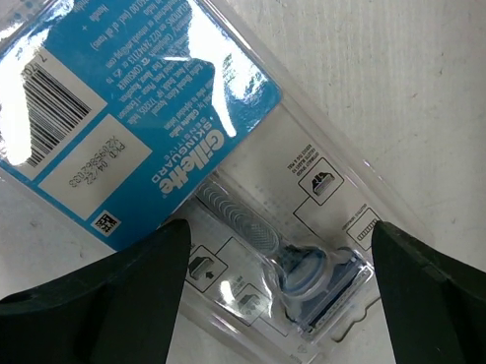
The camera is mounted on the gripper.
Q: Does the end effector need a leftward or rightward shift to align with the blue-carded blister pack at (x=126, y=98)? Tell me briefly.
A: Hmm, left.
Q: Would a 0.03 meters advance of the TCP along its approach vector fall short of the blue-carded blister pack at (x=126, y=98)? Return a boolean.
A: false
